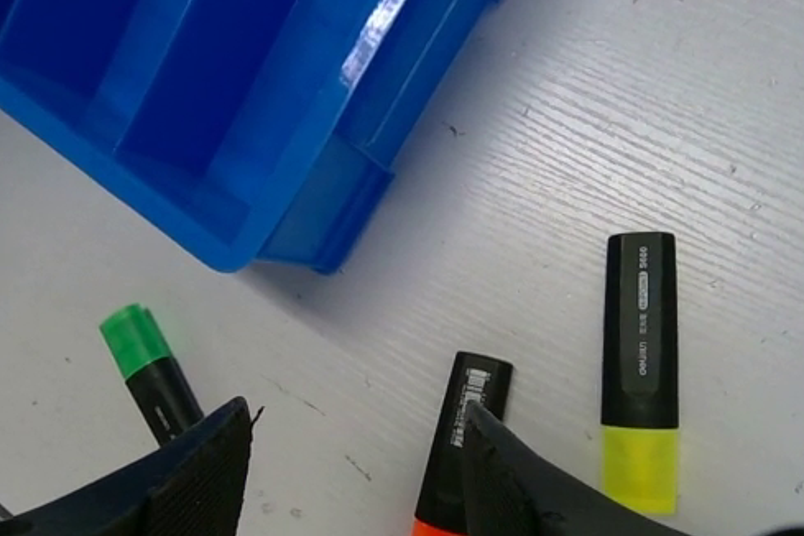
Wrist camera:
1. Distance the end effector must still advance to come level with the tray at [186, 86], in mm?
170
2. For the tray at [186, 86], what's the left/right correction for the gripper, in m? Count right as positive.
-0.076
